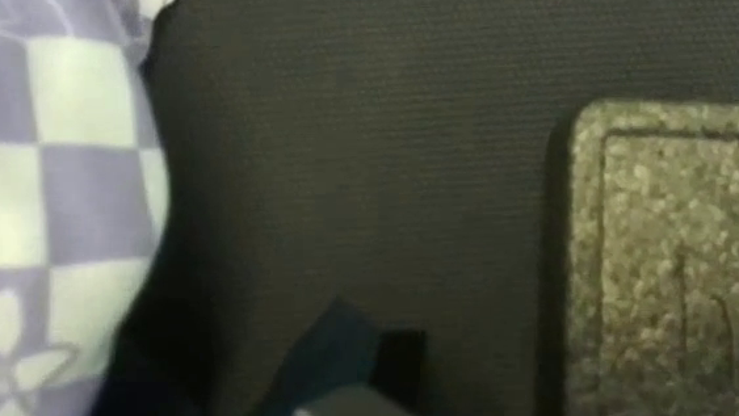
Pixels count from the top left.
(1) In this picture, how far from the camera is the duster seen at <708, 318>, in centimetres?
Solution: Approximately 15.7 cm.
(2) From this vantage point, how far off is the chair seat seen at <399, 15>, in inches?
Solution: Approximately 7.6 in.
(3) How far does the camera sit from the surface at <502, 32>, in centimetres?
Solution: Approximately 19.0 cm.
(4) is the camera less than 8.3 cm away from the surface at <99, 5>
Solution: No.
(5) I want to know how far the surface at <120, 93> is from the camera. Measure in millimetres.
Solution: Approximately 140 mm.
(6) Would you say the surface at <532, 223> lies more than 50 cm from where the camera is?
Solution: No.
